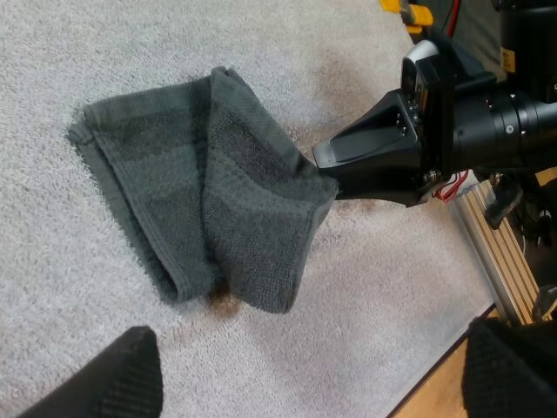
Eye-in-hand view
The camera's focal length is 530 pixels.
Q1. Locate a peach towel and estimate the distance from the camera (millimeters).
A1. I don't see the peach towel anywhere in the frame.

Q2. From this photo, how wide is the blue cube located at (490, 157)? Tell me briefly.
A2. I can't tell, because I don't see any blue cube.

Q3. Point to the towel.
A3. (217, 210)

